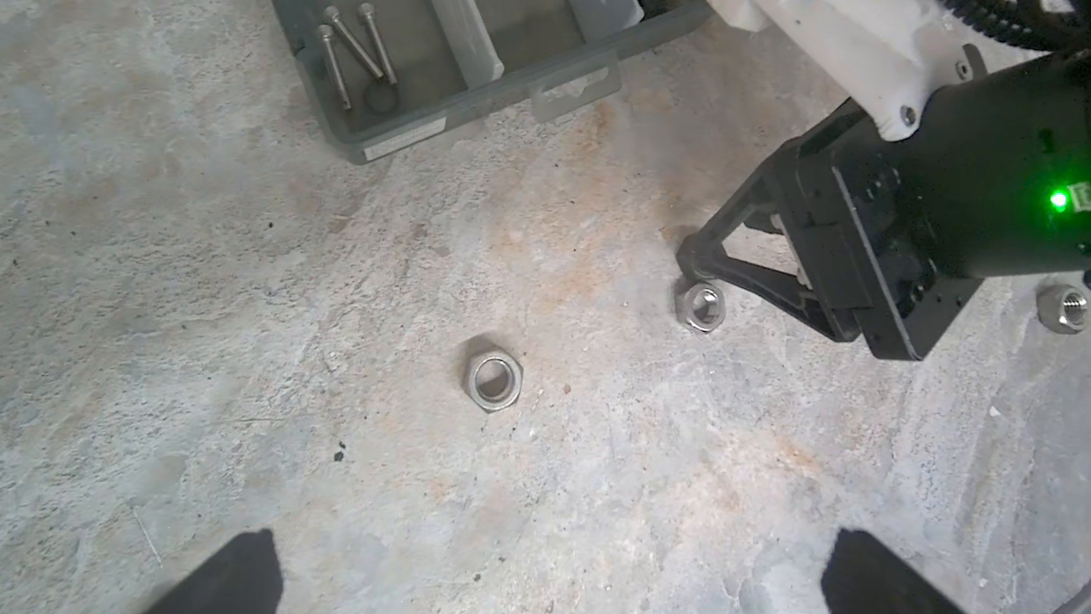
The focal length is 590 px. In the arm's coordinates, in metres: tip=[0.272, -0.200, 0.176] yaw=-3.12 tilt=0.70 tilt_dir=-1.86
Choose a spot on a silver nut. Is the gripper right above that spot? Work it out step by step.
Silver nut: pixel (1065, 308)
Going straight down, the gripper lands at: (450, 425)
Gap right in the picture ≈ 0.354 m
Gap up in the picture ≈ 0.049 m
Picture right, in the arm's axes = (cos(yaw), sin(yaw)) = (cos(-3.12), sin(-3.12)) = (-1.000, -0.022)
Picture up, in the arm's axes = (-sin(yaw), cos(yaw)) = (0.022, -1.000)
Move = gap right × picture right + gap up × picture up = 0.354 × (-1.000, -0.022) + 0.049 × (0.022, -1.000) = (-0.353, -0.057) m
Goal = tip + move = (0.272, -0.200) + (-0.353, -0.057) = (-0.081, -0.257) m
Length of the move = √((-0.353)² + (-0.057)²) = 0.358 m
Lined up (within 0.02 m)? 0.358 ≥ 0.02, so no
